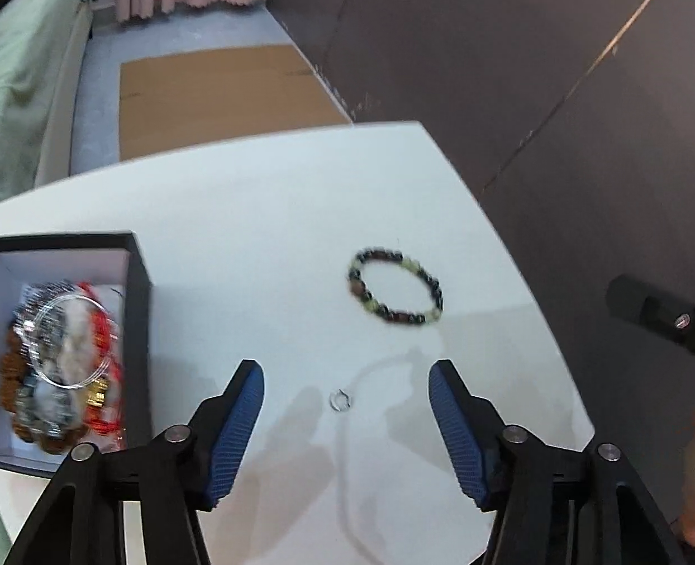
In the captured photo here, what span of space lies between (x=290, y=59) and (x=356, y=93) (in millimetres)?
377

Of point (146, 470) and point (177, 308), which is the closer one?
point (146, 470)

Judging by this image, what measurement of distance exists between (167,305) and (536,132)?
643mm

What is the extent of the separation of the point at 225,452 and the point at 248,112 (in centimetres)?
101.4

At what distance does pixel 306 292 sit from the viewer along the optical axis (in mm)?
222

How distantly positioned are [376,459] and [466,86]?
2.364 ft

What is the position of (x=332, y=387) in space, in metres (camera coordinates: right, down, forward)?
(-0.009, 0.063, 0.200)

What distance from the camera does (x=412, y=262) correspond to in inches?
9.96

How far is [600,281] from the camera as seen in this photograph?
0.498 metres

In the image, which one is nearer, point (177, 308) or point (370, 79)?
point (177, 308)

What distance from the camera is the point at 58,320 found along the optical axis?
130 millimetres

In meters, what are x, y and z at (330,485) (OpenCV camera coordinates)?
(-0.010, 0.117, 0.174)

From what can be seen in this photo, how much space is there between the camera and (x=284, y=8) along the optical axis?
1.117 m

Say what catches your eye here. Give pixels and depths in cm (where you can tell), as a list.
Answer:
- white tabletop (258, 200): 23.9 cm
- small silver ring (339, 400)
- black box (139, 302): 15.5 cm

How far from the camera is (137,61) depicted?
86.1 centimetres

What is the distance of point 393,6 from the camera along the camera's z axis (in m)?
0.683

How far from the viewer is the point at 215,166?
0.240 meters

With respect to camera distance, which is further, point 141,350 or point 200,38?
point 200,38
